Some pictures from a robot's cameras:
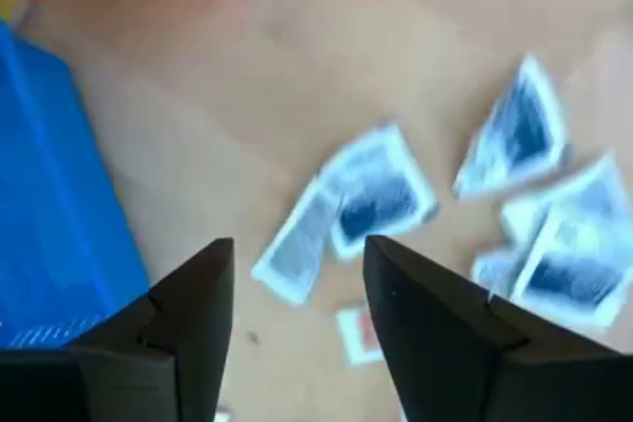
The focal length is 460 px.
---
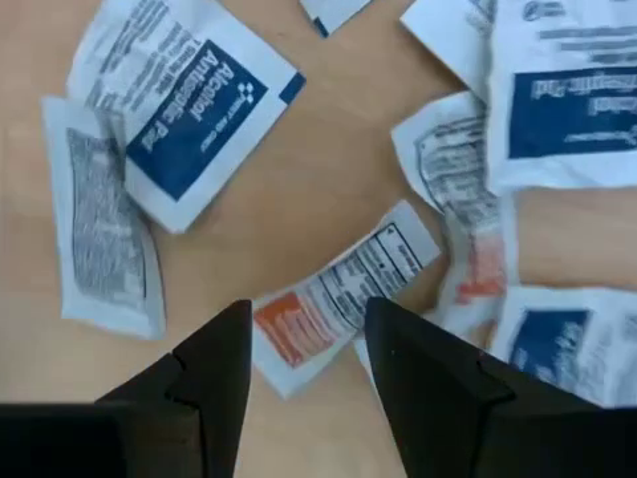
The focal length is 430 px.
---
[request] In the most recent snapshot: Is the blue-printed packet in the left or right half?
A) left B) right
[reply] A)
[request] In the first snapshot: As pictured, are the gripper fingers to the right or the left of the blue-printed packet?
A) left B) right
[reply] A)
